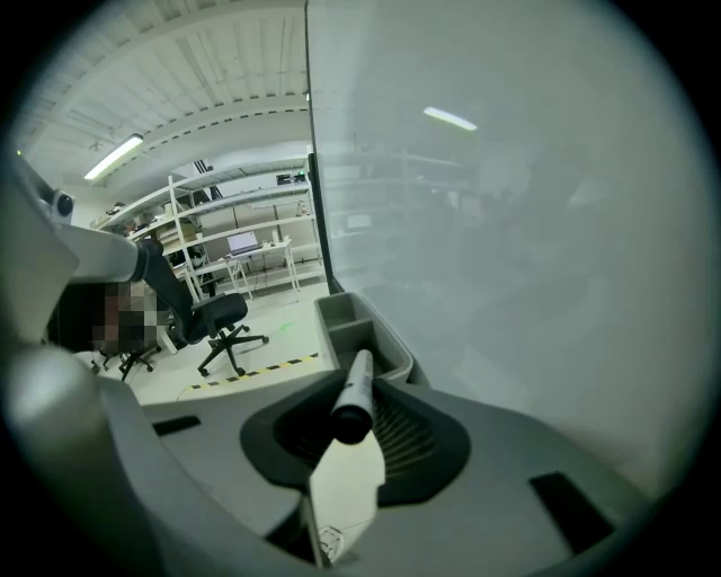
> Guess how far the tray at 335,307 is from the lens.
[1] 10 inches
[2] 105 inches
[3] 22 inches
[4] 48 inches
[1]
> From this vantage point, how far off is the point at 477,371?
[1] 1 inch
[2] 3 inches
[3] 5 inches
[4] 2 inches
[2]
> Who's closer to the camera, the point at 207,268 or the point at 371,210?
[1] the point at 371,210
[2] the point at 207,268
[1]
